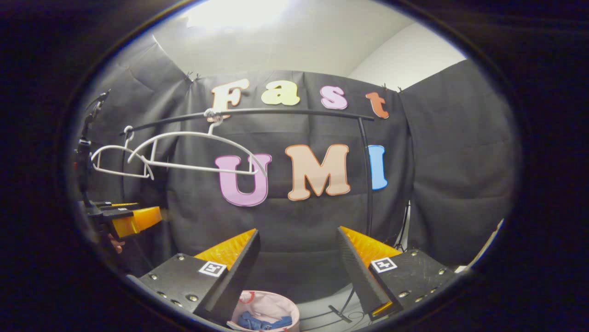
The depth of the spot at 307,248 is 69 centimeters.
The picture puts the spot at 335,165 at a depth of 79 centimeters.
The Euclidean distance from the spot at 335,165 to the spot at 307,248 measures 54 centimeters.
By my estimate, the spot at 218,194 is 69 centimeters from the camera.
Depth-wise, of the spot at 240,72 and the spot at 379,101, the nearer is the spot at 240,72.
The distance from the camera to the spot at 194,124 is 68 centimeters.
